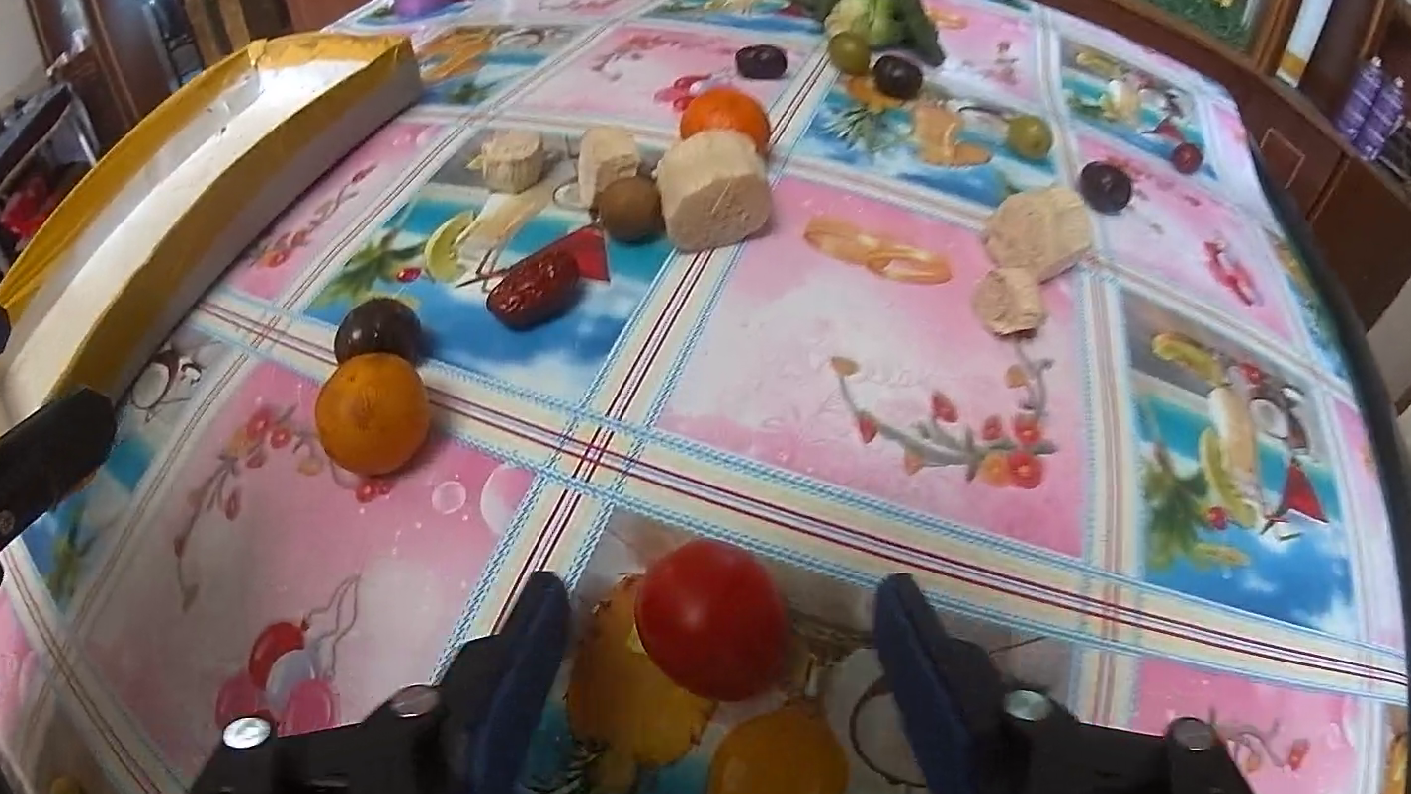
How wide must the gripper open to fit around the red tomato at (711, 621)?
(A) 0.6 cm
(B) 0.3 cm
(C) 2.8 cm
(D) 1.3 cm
(C)
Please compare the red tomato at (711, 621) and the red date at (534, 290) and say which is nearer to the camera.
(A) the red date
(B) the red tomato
(B)
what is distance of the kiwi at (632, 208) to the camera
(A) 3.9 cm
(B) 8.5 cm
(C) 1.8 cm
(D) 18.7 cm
(D)
